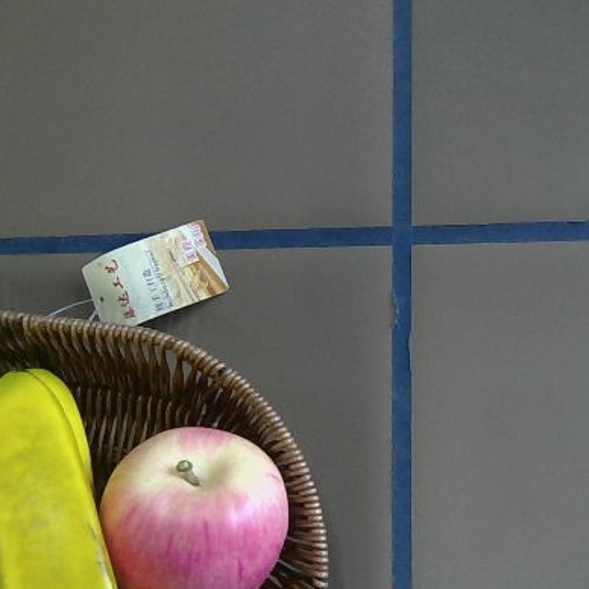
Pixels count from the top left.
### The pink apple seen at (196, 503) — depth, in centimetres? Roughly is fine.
The camera is 29 cm from the pink apple seen at (196, 503).

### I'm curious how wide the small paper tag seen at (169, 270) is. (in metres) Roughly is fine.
That'd be about 0.04 m.

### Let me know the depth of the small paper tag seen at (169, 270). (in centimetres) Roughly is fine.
Around 38 cm.

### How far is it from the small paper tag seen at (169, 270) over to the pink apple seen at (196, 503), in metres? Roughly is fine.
Roughly 0.14 m.

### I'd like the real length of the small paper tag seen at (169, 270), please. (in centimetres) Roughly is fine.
I'd put the small paper tag seen at (169, 270) at 7 cm.

